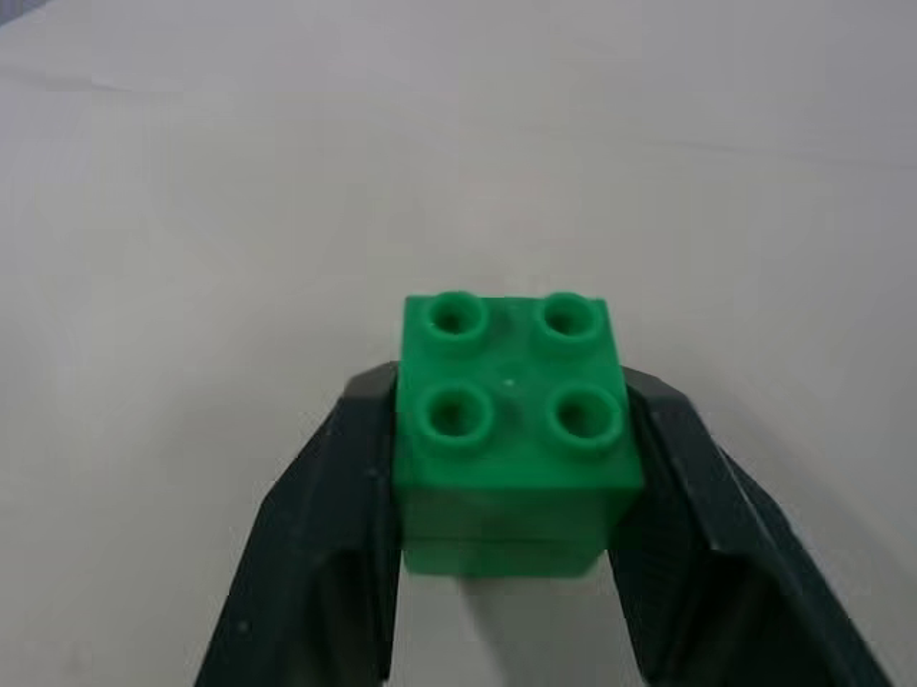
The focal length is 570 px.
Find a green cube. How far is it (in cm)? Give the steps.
Pixel: (509, 431)
Endpoints: (397, 435), (632, 435)
Apparent size = 632 - 397 = 235 px
Real size: about 3.0 cm
Depth = focal length * real size / apparent size = 570 * 3.0 / 235 = 7.3 cm
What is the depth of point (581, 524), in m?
0.08
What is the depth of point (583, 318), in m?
0.08
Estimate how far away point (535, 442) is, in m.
0.07
